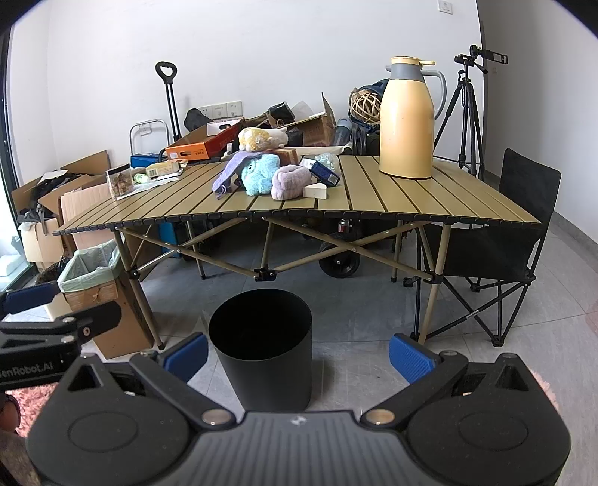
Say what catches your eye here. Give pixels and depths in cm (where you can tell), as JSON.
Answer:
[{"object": "grey tiled floor", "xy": [366, 295], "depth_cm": 104.2}, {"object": "tripod", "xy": [468, 110], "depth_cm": 100.0}, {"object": "black folding chair", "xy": [523, 232]}]

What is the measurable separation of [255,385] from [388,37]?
1.656 meters

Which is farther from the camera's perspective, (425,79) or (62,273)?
(425,79)

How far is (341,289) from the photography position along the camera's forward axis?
107.6cm

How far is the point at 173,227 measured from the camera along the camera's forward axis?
127.6 centimetres

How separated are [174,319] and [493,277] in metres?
1.090

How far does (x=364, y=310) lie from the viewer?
96.8 centimetres

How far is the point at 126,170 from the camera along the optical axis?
0.706 metres

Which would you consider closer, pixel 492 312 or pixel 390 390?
pixel 390 390

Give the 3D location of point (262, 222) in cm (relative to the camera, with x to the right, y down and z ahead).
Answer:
(-23.3, -28.3, 166.8)

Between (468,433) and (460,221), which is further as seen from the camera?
(460,221)

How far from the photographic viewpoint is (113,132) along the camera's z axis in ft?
4.432

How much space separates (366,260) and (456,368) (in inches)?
47.16

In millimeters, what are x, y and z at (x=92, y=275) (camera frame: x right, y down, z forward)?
(-597, 16, 635)

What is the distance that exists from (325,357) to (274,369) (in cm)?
34.9

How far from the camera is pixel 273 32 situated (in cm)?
107.2

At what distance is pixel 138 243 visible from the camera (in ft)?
3.818

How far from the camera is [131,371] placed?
0.252 feet
